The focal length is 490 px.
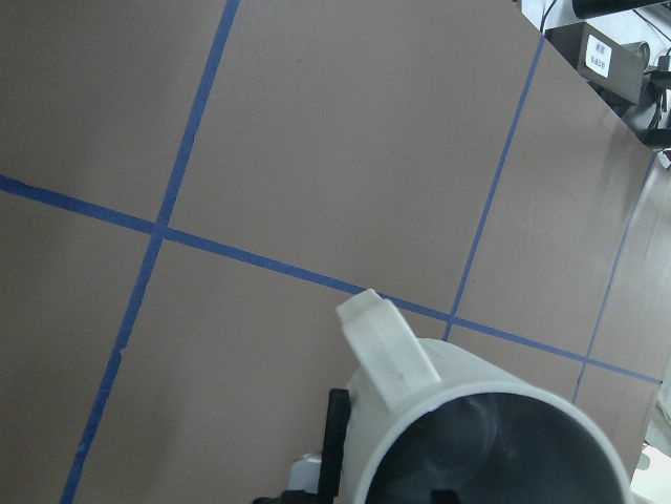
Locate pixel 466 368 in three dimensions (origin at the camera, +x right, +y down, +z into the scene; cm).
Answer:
(4.8, 4.2, 18.0)

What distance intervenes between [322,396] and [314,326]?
0.083 metres

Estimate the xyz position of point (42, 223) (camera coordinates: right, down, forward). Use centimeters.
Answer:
(-21.1, -2.3, 35.0)

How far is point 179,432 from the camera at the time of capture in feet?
1.442

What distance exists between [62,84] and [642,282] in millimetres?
1037

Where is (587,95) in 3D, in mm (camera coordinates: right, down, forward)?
(382, -243, 740)

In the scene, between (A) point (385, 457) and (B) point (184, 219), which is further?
(B) point (184, 219)

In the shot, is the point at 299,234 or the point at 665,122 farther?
the point at 665,122

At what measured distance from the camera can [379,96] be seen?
509 mm

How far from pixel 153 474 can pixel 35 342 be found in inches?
6.28

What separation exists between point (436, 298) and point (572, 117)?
0.364 m

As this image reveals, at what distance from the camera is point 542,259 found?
74.4cm

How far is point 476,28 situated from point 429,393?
21.21 inches

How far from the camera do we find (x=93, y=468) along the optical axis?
399 mm

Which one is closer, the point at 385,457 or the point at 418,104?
the point at 385,457

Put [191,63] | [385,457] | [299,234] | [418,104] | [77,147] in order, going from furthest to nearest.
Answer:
[418,104] → [299,234] → [191,63] → [77,147] → [385,457]

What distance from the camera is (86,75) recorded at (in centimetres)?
35.1

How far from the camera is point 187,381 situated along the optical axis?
436 mm

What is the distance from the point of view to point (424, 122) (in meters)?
0.553

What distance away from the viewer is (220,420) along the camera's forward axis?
1.517 ft

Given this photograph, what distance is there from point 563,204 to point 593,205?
93 millimetres

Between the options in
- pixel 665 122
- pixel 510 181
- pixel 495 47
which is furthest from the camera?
pixel 665 122

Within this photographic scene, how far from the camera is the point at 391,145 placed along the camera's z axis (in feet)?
1.742
